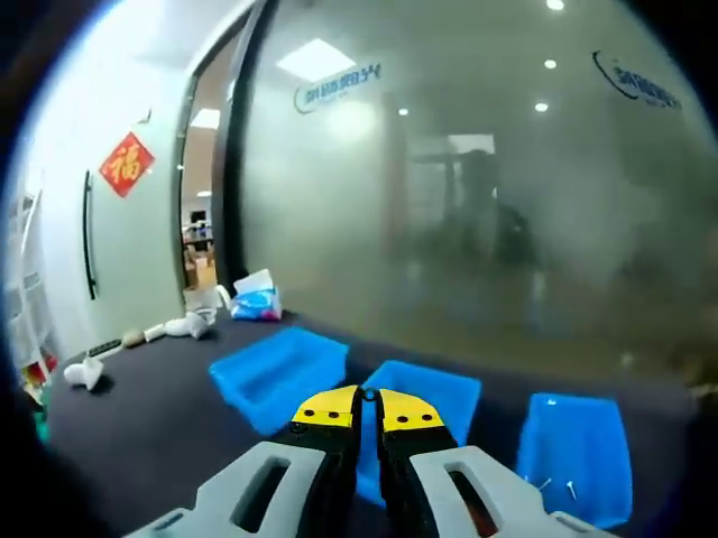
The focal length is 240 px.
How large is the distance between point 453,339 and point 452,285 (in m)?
0.094

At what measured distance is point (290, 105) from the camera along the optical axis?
1.500 feet

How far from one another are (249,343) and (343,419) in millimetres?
408

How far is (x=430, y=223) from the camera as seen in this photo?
0.353 m

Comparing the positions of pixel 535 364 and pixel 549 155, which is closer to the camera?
pixel 549 155

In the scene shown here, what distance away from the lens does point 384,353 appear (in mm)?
398

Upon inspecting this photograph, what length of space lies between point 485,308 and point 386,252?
0.618 feet

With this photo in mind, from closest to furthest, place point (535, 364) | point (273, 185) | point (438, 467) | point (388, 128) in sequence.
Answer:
1. point (438, 467)
2. point (535, 364)
3. point (388, 128)
4. point (273, 185)

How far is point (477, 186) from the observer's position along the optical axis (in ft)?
0.986

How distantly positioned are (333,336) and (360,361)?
0.105 meters

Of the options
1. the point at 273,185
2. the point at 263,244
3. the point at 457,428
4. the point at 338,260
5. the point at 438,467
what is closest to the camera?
the point at 438,467

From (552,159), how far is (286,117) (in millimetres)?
572

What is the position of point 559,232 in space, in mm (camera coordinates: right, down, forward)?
(259, -60, 247)

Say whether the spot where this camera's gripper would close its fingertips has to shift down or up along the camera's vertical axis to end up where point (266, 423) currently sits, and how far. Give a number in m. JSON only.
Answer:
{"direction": "down", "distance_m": 0.101}

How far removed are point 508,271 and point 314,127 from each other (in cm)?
46.7

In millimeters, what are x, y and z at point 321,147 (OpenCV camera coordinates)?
(-102, -267, 433)

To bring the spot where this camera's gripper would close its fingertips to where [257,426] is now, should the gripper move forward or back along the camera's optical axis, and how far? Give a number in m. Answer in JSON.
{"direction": "forward", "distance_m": 0.083}

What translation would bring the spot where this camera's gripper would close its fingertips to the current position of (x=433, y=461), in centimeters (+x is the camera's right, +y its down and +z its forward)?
(0.7, -0.2, -7.7)

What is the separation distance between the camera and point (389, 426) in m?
0.073

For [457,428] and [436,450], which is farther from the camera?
[457,428]

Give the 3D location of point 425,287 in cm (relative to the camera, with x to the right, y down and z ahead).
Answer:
(9.0, 1.8, 38.0)

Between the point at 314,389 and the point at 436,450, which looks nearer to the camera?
the point at 436,450

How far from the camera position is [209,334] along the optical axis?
1.389 ft

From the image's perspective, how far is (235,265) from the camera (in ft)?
2.236

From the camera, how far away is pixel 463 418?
0.607ft

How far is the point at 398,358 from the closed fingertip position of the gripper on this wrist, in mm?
271

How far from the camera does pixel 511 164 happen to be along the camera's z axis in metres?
0.264
